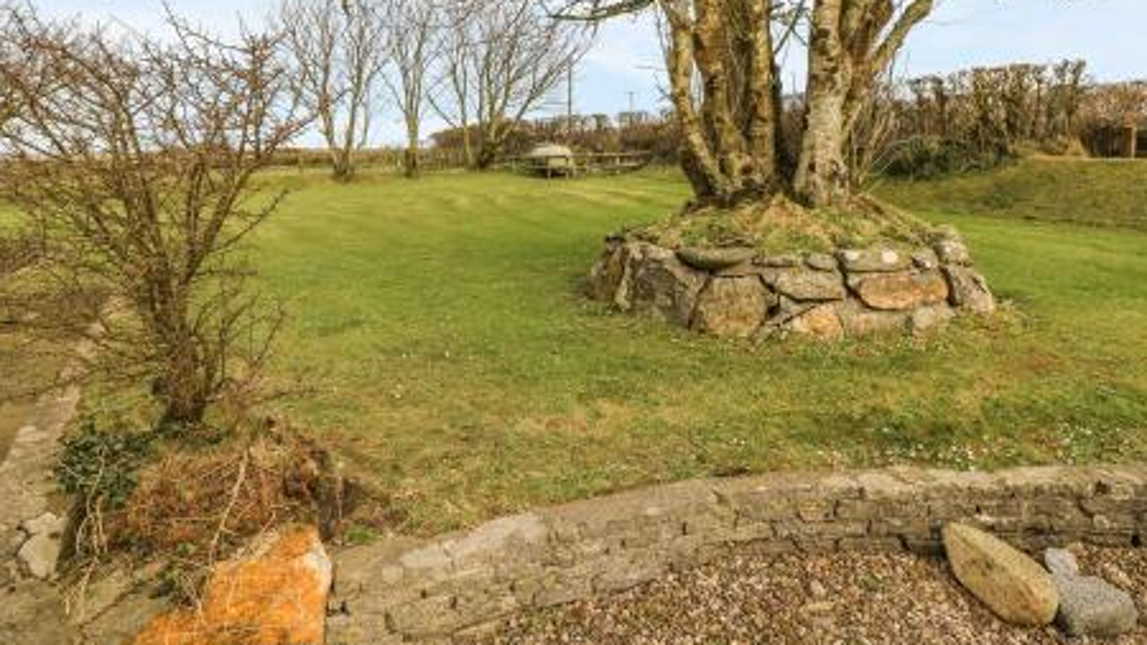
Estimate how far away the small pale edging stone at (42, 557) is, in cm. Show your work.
Endpoints: (40, 534), (40, 579)
Real size: about 20.1 cm
Apparent size = 579 - 534 = 45 px
Focal length: about 700 px
Distance = focal length * real size / apparent size = 700 * 20.1 / 45 = 312.7 cm
